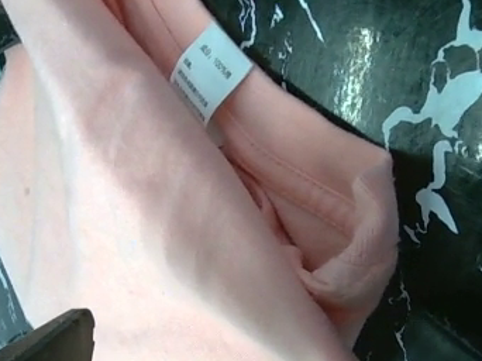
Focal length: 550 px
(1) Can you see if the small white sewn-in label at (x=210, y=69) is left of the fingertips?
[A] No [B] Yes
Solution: B
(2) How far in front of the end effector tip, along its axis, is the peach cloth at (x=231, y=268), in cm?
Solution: 0.9 cm
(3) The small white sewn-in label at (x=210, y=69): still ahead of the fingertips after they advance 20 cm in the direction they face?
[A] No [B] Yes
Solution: A
